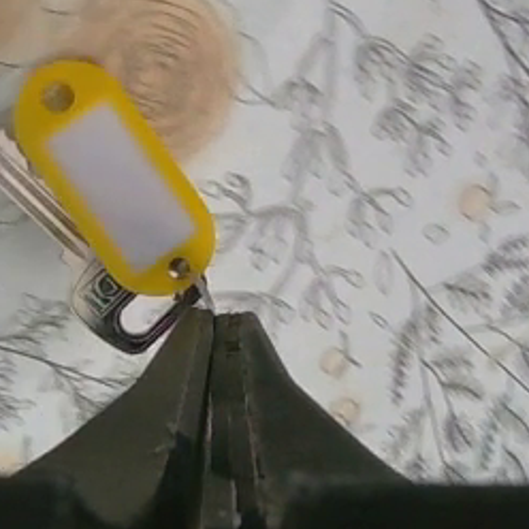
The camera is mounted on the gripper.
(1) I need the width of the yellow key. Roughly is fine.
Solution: 2 cm
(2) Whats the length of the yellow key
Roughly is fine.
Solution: 5 cm
